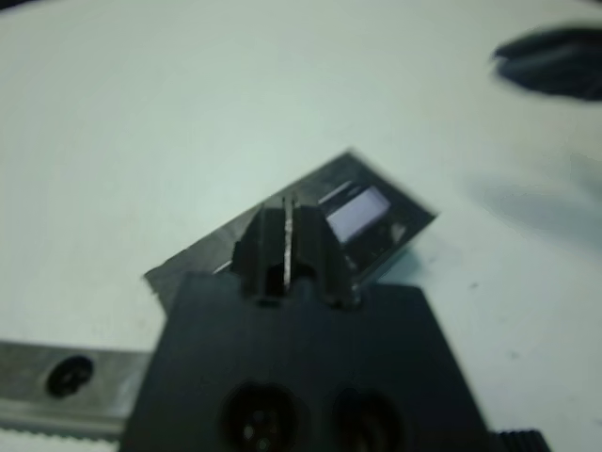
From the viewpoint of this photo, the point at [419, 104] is 9 in away.
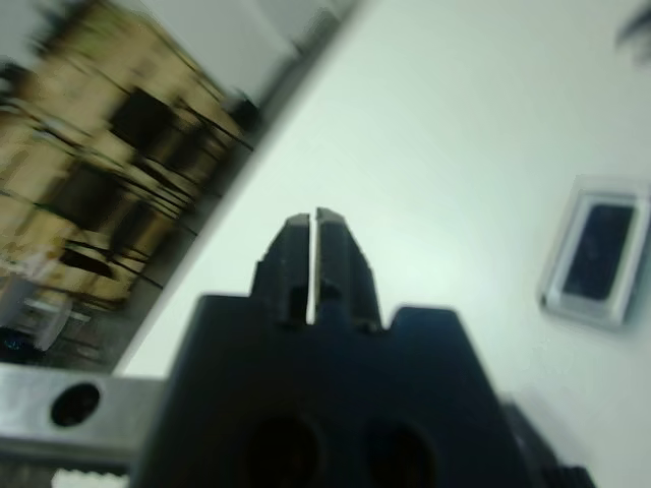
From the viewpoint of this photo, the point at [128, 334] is 81 in away.
